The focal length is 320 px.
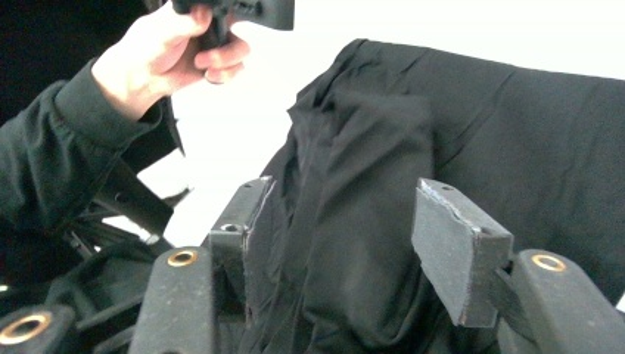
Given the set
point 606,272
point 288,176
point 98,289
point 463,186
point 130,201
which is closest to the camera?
point 606,272

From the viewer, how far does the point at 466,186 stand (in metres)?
0.165

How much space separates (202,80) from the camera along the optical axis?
0.304 meters

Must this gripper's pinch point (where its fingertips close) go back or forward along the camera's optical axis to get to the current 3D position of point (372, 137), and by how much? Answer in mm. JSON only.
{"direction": "forward", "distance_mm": 66}

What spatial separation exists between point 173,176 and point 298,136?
141.3cm

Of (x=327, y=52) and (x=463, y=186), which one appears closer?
(x=463, y=186)

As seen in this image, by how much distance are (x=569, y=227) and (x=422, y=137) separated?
2.98 inches

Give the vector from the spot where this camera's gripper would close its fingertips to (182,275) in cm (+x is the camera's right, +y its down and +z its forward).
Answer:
(-3.5, 1.3, -4.9)

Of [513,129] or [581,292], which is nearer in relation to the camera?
[581,292]

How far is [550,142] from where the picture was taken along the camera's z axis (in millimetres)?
154

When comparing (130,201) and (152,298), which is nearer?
(152,298)

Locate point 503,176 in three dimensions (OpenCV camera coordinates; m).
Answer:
(0.095, 0.000, 0.158)

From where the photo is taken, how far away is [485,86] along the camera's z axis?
0.620 ft

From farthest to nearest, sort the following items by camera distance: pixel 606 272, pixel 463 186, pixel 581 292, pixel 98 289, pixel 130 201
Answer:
1. pixel 130 201
2. pixel 98 289
3. pixel 463 186
4. pixel 606 272
5. pixel 581 292

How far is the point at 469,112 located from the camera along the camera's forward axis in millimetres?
186

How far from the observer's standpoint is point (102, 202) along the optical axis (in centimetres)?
54.1

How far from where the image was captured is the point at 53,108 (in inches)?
11.95

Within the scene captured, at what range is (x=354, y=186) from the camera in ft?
0.575

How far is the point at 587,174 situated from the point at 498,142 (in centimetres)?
4.0

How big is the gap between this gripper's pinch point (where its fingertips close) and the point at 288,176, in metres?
0.128

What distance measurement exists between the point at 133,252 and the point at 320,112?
0.338 m

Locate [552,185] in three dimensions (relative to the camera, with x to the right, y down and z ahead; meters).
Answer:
(0.110, 0.004, 0.145)

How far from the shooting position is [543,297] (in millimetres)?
54

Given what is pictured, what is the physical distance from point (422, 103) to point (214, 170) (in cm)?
20.5

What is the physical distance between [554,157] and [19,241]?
19.52 inches

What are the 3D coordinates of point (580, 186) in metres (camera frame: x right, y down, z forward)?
(0.118, 0.004, 0.140)

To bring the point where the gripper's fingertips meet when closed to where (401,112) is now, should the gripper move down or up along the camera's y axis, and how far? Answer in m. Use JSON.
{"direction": "up", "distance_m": 0.043}
